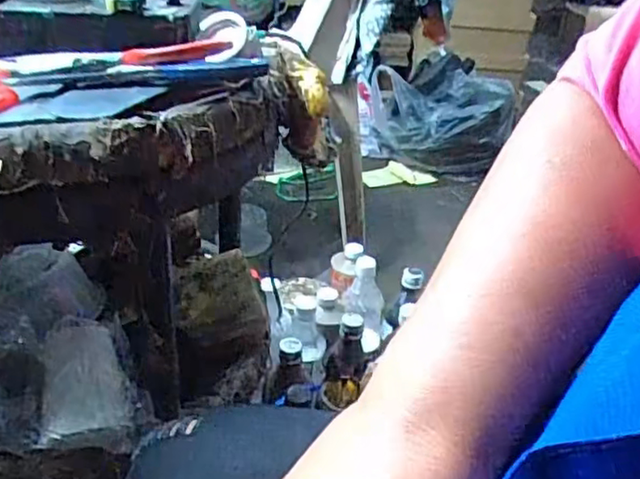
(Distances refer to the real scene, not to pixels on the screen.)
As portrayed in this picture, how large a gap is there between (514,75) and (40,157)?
189.4cm

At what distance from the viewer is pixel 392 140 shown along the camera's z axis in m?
1.69

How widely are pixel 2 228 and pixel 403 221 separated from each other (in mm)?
1143

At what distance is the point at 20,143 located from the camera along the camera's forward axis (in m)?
0.38

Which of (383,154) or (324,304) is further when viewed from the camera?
(383,154)

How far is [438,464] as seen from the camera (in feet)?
0.66

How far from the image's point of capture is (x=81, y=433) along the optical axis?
0.49m

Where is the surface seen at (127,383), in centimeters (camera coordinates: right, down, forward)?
(-15.0, 11.2, 50.6)

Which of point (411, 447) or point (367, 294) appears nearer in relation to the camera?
point (411, 447)

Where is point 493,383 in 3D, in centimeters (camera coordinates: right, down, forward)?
(5.9, 4.9, 21.8)

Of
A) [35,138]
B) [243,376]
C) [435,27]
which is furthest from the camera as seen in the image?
[435,27]

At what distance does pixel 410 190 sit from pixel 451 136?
0.20 metres

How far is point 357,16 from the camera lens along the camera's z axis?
106.9cm

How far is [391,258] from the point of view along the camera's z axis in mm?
1364

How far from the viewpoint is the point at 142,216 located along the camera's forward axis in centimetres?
42.5

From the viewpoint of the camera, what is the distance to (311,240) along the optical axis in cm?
140.1

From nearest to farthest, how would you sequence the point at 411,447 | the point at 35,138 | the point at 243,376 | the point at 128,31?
the point at 411,447, the point at 35,138, the point at 128,31, the point at 243,376

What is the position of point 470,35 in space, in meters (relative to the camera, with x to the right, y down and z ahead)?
(0.441, -0.600, 1.881)

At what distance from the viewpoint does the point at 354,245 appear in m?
1.09

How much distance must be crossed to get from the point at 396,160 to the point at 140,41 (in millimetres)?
1232

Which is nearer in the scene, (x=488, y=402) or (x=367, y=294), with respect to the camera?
(x=488, y=402)

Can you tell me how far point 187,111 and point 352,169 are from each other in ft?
2.44

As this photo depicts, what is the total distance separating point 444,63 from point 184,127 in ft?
4.91
